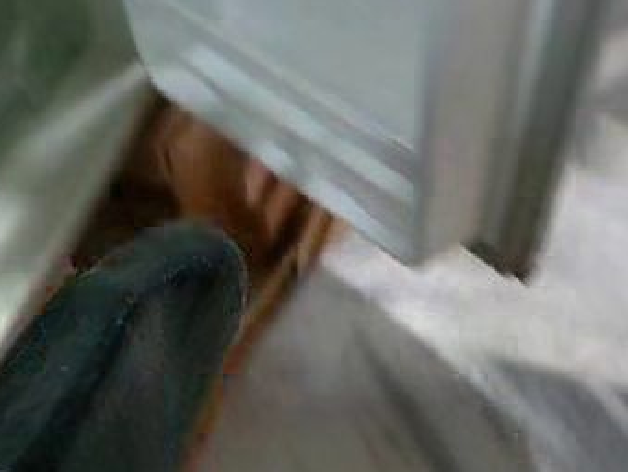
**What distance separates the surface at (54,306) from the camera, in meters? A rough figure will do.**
0.07 m

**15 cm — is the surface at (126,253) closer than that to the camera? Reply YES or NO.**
YES

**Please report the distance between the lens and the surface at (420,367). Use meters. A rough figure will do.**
0.87 m

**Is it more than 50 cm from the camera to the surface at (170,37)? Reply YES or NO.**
YES

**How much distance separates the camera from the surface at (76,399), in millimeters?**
65 mm

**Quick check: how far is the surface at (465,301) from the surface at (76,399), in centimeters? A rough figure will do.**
87 cm

